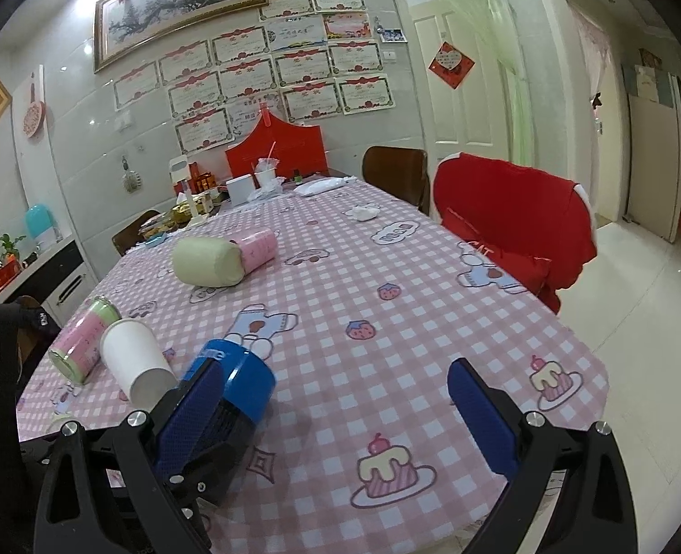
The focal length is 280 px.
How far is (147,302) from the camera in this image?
40.9cm

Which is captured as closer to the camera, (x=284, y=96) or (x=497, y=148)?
(x=284, y=96)

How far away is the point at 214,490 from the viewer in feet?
0.422

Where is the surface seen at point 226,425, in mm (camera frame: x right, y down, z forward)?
(-71, 93, 147)

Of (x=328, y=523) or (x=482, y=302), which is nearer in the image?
(x=328, y=523)

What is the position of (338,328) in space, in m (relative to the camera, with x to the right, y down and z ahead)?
(-0.002, 0.051, 0.275)

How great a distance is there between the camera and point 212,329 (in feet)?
1.015

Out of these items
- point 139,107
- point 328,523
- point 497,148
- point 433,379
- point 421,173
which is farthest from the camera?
point 497,148

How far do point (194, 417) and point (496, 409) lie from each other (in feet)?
0.329

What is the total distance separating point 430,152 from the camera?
141.9cm

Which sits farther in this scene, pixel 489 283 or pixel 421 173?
pixel 421 173

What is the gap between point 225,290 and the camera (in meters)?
0.388

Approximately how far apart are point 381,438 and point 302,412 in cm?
6.5

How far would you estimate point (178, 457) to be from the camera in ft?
0.210

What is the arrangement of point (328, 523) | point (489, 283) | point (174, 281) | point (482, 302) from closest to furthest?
point (328, 523) < point (482, 302) < point (489, 283) < point (174, 281)

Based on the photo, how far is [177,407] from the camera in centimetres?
7.1

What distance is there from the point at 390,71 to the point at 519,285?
1.399 m

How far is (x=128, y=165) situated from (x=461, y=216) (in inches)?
58.99

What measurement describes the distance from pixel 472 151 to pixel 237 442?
2.399 metres

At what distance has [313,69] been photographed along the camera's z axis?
1082mm

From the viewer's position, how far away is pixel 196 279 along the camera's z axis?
0.377m

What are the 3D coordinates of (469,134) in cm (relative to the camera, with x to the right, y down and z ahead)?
(104.2, -114.6, 186.8)

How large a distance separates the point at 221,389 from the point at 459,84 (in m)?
2.421
